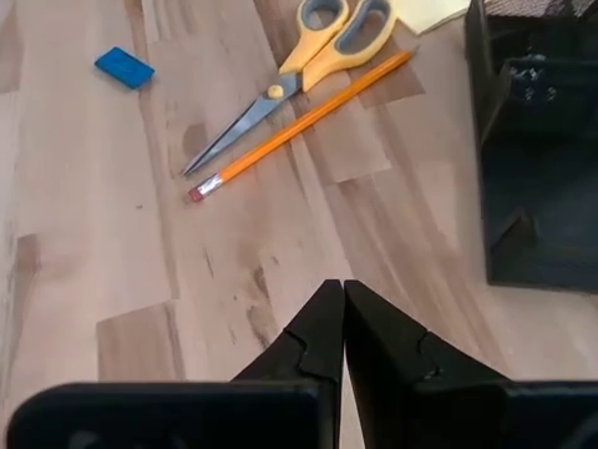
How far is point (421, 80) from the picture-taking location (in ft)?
0.870

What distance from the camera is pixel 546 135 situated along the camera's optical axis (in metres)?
0.229

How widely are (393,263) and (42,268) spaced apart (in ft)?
0.605

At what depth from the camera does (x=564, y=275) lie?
6.88 inches

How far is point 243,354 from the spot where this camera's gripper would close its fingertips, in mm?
98

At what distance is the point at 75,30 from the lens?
1.039ft

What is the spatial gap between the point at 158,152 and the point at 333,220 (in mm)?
117

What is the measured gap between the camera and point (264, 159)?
0.242 meters

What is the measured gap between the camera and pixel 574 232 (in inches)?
8.03

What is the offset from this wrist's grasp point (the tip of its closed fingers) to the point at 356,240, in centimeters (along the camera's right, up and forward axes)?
(1.7, 1.1, 10.4)

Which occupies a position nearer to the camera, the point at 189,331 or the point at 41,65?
the point at 189,331

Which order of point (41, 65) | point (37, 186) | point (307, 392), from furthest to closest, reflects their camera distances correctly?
point (41, 65)
point (37, 186)
point (307, 392)

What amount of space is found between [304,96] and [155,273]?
0.145m

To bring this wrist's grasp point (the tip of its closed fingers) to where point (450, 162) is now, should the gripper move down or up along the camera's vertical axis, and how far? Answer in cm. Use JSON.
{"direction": "up", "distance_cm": 5.5}

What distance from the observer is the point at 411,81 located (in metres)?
0.265

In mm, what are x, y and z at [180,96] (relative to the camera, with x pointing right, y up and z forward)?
(-80, 86, 273)

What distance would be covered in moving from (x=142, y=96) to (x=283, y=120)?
10.0 cm

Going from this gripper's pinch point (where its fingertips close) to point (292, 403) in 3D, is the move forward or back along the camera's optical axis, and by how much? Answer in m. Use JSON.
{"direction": "back", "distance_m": 0.074}

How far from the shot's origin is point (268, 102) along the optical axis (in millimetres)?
261

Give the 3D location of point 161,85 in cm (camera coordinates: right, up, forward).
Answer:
(-9.4, 9.5, 28.0)

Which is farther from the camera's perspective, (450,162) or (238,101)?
(238,101)

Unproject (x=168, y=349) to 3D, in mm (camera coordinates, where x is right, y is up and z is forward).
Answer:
(-61, -59, 192)

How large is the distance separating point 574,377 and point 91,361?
21.9cm

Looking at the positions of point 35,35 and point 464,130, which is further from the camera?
point 35,35

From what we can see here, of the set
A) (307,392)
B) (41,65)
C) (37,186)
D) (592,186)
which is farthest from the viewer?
(41,65)

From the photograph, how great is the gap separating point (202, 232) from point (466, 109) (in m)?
0.177

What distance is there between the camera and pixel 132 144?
0.256 m
